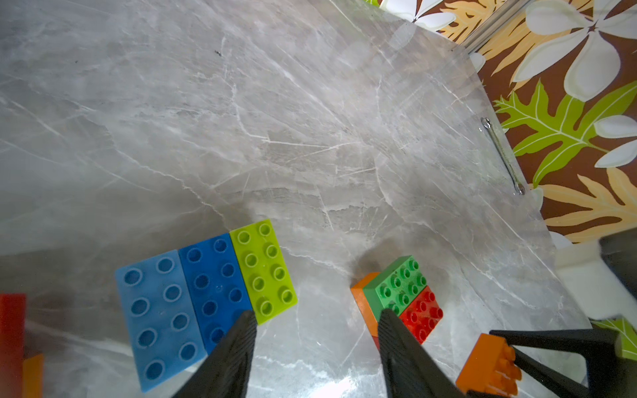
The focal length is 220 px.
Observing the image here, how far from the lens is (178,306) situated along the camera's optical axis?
0.132 metres

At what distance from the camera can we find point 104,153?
0.172 meters

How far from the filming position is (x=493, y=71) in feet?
2.032

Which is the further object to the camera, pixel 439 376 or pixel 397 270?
pixel 397 270

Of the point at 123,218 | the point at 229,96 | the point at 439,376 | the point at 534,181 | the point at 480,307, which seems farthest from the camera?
the point at 534,181

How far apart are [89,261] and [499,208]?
574mm

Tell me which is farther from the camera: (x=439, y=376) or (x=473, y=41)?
(x=473, y=41)

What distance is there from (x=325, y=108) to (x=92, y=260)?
0.266 m

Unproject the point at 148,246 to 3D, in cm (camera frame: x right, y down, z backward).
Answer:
(-12.6, 3.5, -16.7)

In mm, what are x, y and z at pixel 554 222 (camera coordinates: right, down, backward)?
(567, 58, -532)

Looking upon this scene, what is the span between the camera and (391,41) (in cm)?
43.7

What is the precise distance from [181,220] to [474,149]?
1.717 feet

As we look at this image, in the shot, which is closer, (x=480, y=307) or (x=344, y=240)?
(x=344, y=240)

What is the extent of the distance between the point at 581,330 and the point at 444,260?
14.7cm

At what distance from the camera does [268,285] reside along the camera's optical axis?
16.0cm

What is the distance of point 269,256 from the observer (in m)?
0.163

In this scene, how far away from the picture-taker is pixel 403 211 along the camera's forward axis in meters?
0.304

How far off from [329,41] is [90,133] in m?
0.317

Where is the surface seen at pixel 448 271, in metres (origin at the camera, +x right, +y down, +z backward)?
(0.182, 0.097, -0.309)

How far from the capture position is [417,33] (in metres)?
0.504

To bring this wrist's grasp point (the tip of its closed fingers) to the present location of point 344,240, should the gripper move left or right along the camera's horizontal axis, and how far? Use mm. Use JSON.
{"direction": "right", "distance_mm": 30}

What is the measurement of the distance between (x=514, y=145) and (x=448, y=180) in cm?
38.1

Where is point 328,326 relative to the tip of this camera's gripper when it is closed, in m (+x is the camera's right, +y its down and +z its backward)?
(0.011, 0.064, -0.115)

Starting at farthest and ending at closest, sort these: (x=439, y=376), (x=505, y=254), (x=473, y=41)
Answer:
1. (x=473, y=41)
2. (x=505, y=254)
3. (x=439, y=376)

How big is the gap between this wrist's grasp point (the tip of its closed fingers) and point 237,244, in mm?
88

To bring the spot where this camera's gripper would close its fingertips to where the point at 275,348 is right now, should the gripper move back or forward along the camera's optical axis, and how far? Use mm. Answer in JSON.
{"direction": "forward", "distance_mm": 89}

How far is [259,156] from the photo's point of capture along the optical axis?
23.2cm
